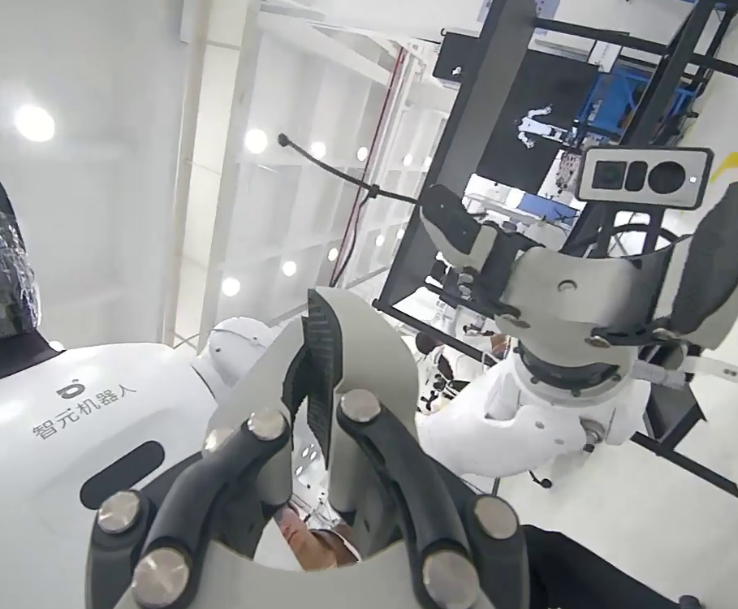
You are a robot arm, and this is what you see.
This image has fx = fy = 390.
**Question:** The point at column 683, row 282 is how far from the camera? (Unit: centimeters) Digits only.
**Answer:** 16.2

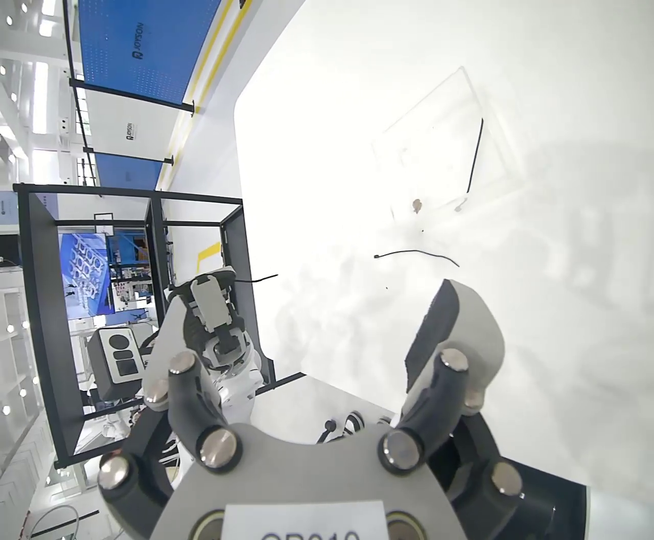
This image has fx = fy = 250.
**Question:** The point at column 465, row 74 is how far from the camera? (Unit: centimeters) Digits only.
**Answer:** 20.2

